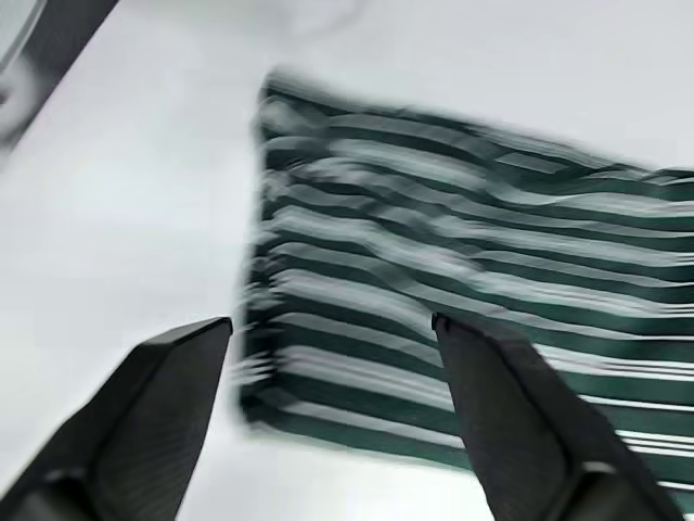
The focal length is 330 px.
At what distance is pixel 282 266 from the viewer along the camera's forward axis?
0.190 meters

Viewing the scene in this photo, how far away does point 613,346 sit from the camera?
0.197m

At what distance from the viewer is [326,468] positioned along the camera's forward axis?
0.525 ft

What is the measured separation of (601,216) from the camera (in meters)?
0.230

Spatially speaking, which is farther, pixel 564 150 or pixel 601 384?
pixel 564 150

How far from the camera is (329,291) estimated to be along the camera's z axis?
19.0 centimetres

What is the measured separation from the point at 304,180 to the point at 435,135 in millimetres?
100

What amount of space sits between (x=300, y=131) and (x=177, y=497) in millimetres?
212

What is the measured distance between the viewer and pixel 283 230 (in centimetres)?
19.6

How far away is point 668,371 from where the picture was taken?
0.615 feet

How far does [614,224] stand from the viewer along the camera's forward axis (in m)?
0.229

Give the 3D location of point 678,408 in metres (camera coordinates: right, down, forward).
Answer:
(0.187, 0.070, 0.180)

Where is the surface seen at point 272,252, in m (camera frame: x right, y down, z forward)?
(-0.042, -0.018, 0.191)

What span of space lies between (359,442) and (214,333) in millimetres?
109

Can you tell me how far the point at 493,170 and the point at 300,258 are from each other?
0.493 ft

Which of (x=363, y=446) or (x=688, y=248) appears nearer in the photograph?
(x=363, y=446)

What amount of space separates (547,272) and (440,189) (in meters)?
0.088

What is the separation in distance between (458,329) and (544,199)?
7.70 inches

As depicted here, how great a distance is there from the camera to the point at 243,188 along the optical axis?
20.2 centimetres

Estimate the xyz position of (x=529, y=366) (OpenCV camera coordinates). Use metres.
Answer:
(0.036, 0.016, 0.064)

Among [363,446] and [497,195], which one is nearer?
[363,446]
